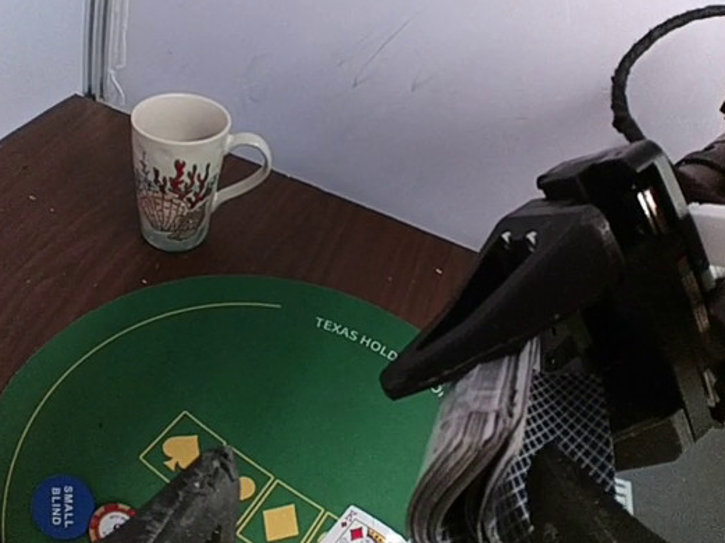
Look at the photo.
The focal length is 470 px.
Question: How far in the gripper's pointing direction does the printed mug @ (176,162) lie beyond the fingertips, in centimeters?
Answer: The printed mug @ (176,162) is 30 cm ahead.

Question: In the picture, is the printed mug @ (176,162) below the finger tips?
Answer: No.

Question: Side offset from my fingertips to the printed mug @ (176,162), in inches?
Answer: Maybe 7 in to the left.

